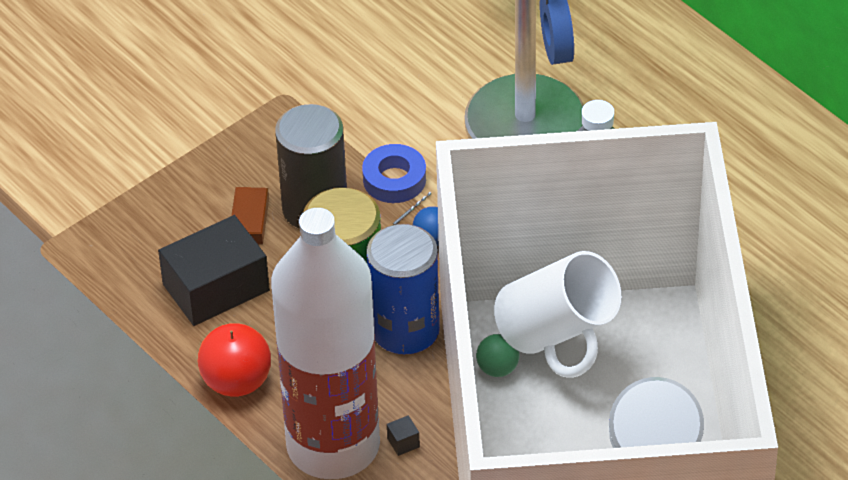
Report the depth value at the block seen at (252, 210). In metres, please.
Answer: The block seen at (252, 210) lies at roughly 3.05 m from the camera.
Does the gap between the lens and the cube seen at (403, 435) exceed 1.4 m? Write 1 for yes and 0 for no.
Answer: 1
Depth reading at the box seen at (214, 270)? In metres, please.
Answer: The box seen at (214, 270) lies at roughly 2.96 m from the camera.
Can you tell how far pixel (473, 348) is from the camera? In metres, please.
Answer: In camera coordinates, pixel (473, 348) has a depth of 2.95 m.
Depth to pixel (809, 155), please. In metres, please.
Answer: The camera depth at pixel (809, 155) is 3.11 m.
